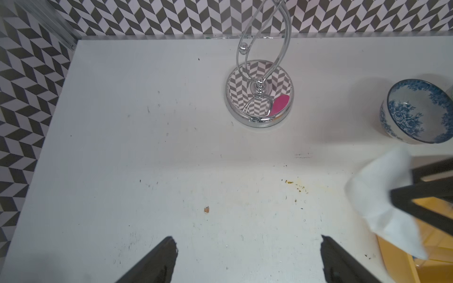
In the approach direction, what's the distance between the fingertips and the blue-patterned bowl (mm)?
I'd say 252mm.
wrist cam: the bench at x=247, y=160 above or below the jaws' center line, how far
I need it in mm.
I'd need a view that shows the bench, and this one doesn't.
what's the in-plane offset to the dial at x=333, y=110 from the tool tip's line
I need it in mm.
I can't spot any dial.
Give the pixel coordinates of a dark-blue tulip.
I can't spot any dark-blue tulip.
